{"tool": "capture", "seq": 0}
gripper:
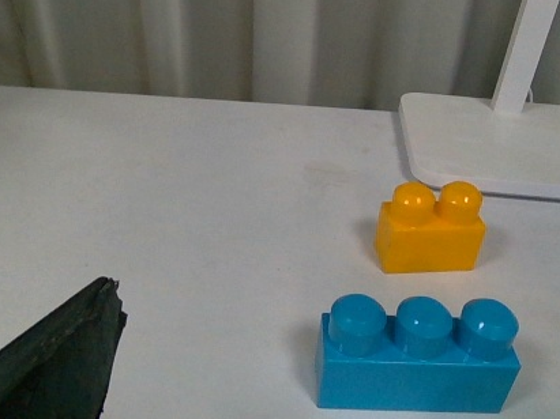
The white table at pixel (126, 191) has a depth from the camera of 44.4 cm.
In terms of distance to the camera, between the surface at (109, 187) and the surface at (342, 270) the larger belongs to the surface at (109, 187).
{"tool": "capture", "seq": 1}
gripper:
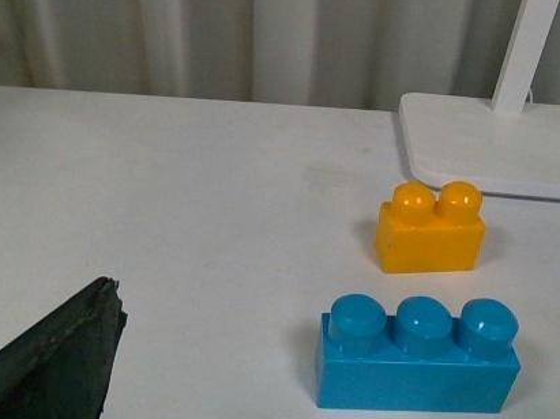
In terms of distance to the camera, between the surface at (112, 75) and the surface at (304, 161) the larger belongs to the surface at (112, 75).
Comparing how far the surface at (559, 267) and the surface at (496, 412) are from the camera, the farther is the surface at (559, 267).
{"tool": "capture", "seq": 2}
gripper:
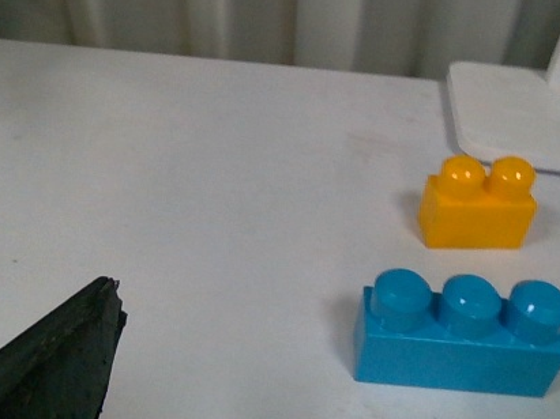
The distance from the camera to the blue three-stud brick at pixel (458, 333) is 25.1 cm.
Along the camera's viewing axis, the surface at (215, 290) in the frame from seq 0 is 35.4 cm out.
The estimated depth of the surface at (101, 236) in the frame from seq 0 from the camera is 39.7 cm.
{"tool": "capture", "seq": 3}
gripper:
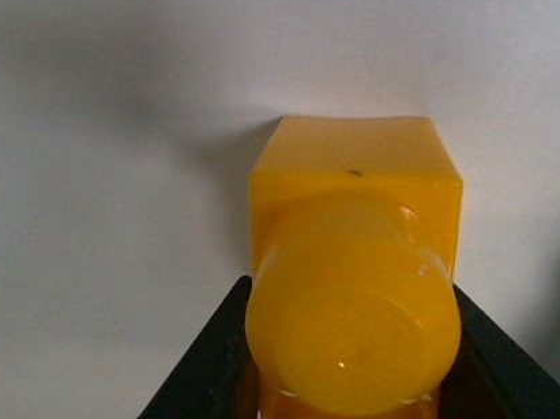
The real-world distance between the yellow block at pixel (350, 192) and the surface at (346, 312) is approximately 2.2 cm.
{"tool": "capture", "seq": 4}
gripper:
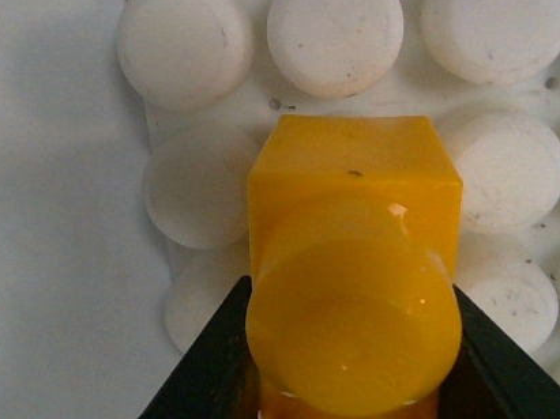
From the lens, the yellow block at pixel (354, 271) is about 6.7 cm away.
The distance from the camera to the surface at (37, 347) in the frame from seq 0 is 7.8 cm.
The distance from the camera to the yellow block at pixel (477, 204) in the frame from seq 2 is 33.6 cm.
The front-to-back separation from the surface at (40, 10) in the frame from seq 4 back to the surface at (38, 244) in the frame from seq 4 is 2.3 cm.
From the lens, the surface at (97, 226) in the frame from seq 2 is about 37.1 cm away.
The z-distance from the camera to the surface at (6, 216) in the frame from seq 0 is 41.1 cm.
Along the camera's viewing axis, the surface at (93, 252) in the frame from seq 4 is 15.0 cm out.
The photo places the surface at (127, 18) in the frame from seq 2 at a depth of 64.0 cm.
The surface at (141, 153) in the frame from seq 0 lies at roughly 49.4 cm from the camera.
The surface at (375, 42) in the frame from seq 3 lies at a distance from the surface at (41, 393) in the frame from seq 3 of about 15.4 cm.
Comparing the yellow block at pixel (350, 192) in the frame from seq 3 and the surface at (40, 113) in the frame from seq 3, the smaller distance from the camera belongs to the yellow block at pixel (350, 192) in the frame from seq 3.
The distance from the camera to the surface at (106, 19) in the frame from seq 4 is 12.7 cm.
